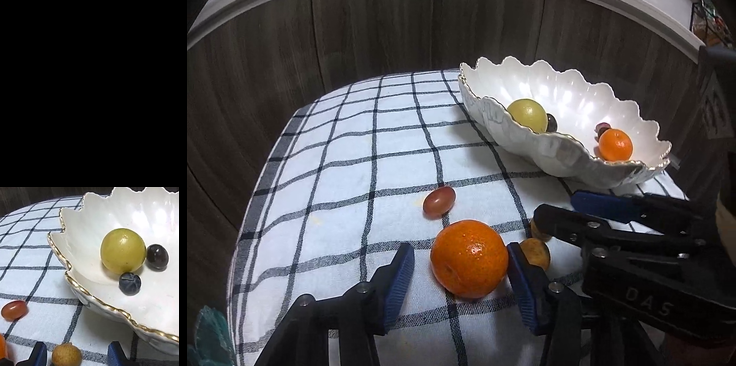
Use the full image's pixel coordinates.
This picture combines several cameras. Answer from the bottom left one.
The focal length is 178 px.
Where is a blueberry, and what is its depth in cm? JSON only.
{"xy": [129, 284], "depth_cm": 16.1}
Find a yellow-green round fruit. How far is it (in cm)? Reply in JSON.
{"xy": [123, 250], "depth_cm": 15.9}
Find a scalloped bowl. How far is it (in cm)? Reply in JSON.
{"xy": [175, 339], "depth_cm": 6.6}
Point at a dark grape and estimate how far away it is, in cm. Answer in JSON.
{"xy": [157, 256], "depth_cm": 17.1}
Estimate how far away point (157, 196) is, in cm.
23.1
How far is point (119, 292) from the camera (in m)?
0.169
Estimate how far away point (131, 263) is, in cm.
16.2
